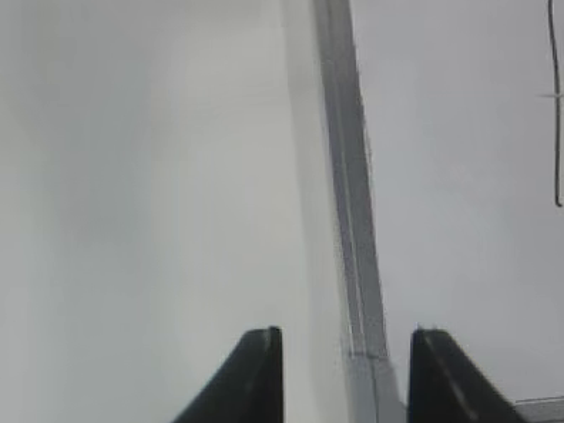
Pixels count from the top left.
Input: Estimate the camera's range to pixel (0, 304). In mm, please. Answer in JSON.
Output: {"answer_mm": 334}
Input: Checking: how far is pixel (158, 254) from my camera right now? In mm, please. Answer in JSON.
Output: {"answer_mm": 331}
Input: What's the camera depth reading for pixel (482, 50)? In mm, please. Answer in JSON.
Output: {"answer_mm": 327}
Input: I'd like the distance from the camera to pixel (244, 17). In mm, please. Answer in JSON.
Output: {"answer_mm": 341}
